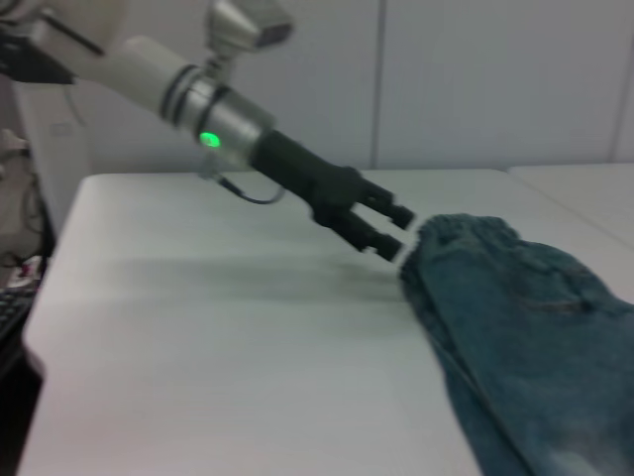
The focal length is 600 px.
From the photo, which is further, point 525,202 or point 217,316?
point 525,202

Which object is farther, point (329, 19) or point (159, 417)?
point (329, 19)

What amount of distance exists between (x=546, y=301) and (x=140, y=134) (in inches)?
22.25

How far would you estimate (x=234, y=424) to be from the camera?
0.363 meters

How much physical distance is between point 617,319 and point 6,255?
1.824 metres

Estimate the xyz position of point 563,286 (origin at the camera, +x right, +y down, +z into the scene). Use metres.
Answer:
(0.205, 0.040, 0.519)

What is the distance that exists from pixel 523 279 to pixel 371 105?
0.410m

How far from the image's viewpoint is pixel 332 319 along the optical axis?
18.77 inches

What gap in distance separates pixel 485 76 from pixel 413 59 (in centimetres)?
11.3

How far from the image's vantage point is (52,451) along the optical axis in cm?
34.2

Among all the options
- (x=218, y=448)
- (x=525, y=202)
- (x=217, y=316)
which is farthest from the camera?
(x=525, y=202)

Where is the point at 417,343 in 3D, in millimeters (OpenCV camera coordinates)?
(70, 78, 449)

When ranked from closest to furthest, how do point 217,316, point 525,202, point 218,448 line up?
1. point 218,448
2. point 217,316
3. point 525,202

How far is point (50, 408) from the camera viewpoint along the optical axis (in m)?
0.375

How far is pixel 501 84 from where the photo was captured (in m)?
0.870

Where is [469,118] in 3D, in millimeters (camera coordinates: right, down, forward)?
(214, -178, 885)

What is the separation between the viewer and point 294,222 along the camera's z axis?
0.667m

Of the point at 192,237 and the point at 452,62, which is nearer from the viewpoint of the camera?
the point at 192,237

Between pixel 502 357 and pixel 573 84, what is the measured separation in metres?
0.607

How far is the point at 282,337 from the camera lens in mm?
451

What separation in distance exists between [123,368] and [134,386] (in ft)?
0.075

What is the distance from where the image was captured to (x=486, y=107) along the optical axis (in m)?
0.883

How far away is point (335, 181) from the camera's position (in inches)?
19.28
